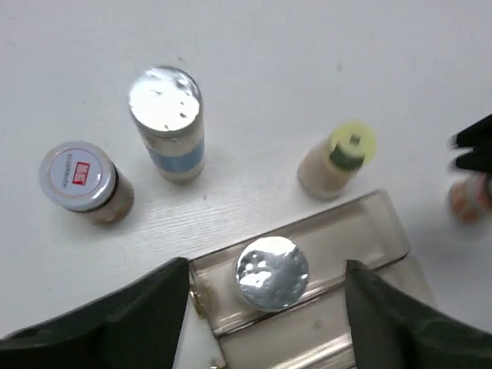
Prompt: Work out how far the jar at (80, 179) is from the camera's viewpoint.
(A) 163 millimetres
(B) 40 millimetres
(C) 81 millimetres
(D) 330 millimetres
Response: (D)

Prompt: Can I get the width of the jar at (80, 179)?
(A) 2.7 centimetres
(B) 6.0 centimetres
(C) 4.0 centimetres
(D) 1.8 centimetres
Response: (B)

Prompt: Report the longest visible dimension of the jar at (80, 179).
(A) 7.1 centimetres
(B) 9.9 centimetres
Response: (B)

